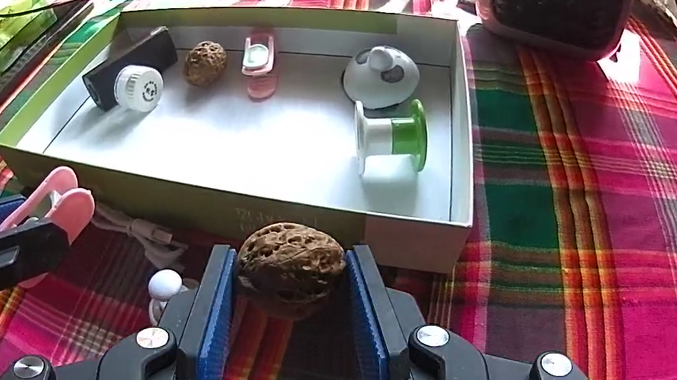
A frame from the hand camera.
**Question:** Could a parallel gripper set to 0.013 metres close around the wrinkled brown walnut at pixel (x=291, y=269)?
[A] No
[B] Yes
**Answer:** [A]

